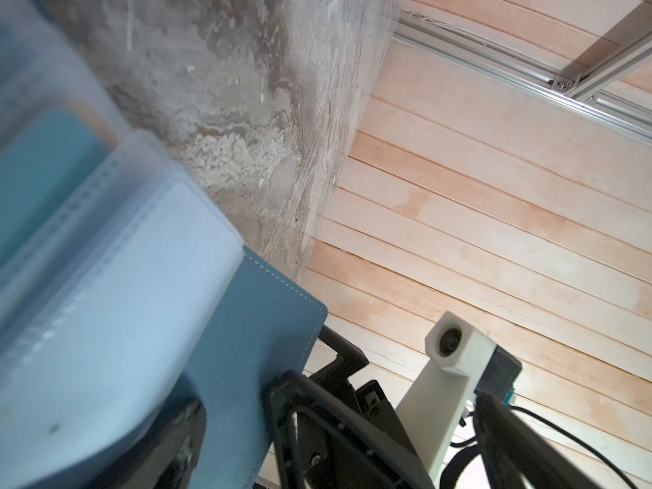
What's the z-distance of the surface at (253, 211) from the camera?
Answer: 0.168 m
Give me the depth of the surface at (628, 334).
Answer: 0.580 m
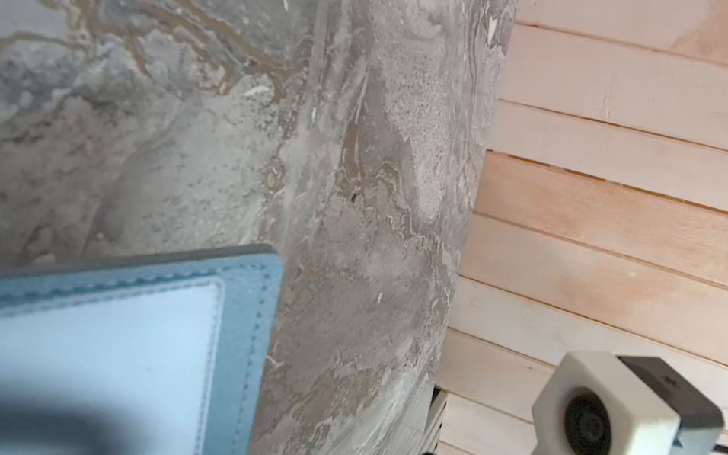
What's the z-distance of the surface at (164, 209) from the camera?
Answer: 0.131 m
Give me the depth of the surface at (327, 79).
Answer: 0.178 m
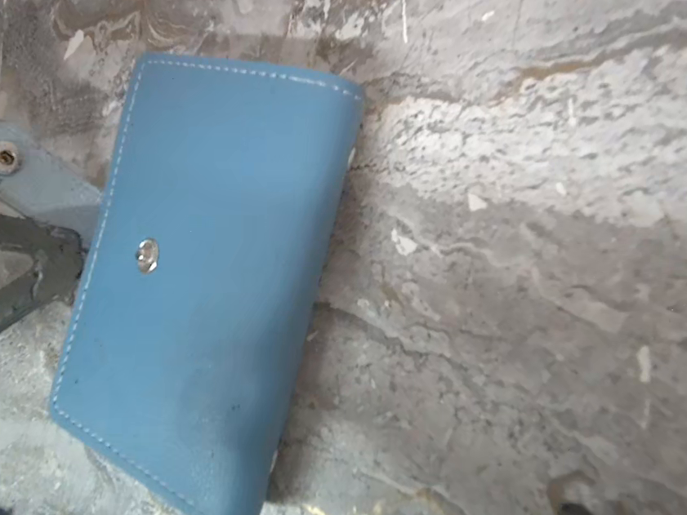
What's the z-distance of the surface at (596, 409) from the camera?
Answer: 0.119 m
Give me the depth of the surface at (407, 277).
Answer: 0.138 m
